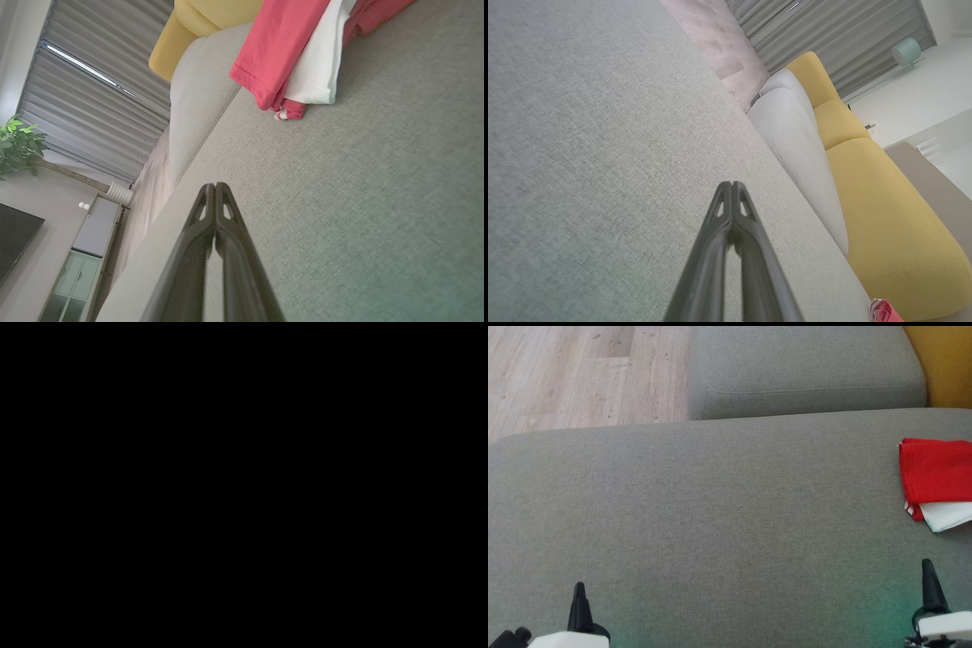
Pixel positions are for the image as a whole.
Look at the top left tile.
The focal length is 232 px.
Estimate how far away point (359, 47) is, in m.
0.191
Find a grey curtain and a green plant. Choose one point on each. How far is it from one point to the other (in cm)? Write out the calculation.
Grey curtain: pixel (93, 100), depth ≈ 338.1 cm
Green plant: pixel (12, 146), depth ≈ 267.9 cm
Gap in the image plane ≈ 97.1 cm
Depth gap = 338.1 − 267.9 = 70.2 cm
Distance = √(gap in the image plane² + depth gap²) = √(97.1² + 70.2²) = 119.8 cm
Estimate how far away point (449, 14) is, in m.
0.138
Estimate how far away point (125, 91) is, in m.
3.381
